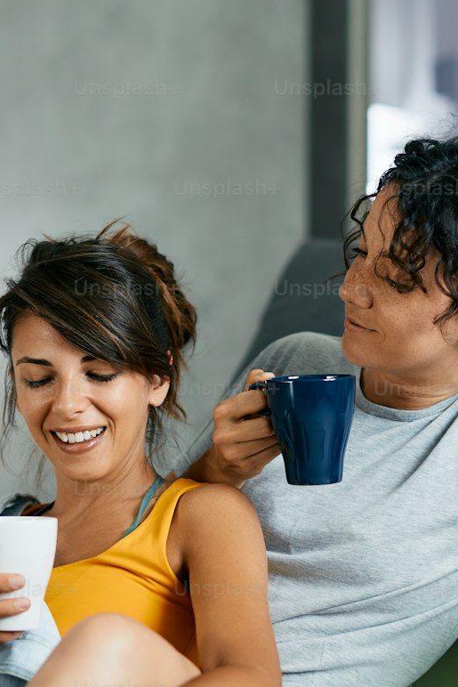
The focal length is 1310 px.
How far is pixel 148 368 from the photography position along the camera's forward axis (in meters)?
1.55

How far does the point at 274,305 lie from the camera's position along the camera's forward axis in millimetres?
2185

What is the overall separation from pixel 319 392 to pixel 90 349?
0.28 metres

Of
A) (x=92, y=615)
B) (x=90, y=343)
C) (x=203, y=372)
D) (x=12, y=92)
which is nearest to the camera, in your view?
(x=92, y=615)

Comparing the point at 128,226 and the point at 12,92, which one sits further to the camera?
the point at 12,92

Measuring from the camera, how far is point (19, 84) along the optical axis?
4.75 meters

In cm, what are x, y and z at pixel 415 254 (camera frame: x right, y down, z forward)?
(22, -11, 159)

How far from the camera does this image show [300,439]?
1.39 meters

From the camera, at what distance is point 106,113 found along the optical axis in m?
4.43

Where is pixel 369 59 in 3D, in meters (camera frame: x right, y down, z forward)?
(0.41, -0.82, 3.89)

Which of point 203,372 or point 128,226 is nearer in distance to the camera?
point 128,226

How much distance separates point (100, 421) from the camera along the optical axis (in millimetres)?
1487

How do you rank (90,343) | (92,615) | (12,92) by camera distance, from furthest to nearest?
(12,92) > (90,343) > (92,615)

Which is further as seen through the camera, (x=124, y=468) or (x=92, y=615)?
(x=124, y=468)

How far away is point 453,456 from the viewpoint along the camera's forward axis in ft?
5.27

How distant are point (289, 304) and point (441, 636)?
29.2 inches

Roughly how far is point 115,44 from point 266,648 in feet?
11.3

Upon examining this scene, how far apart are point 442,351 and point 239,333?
7.81 feet

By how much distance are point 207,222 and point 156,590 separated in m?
2.74

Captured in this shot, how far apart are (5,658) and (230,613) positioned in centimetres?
25

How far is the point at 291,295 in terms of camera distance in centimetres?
218

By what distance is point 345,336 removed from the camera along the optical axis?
1.63 meters

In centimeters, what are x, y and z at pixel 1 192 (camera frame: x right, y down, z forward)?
(-83, -55, 479)
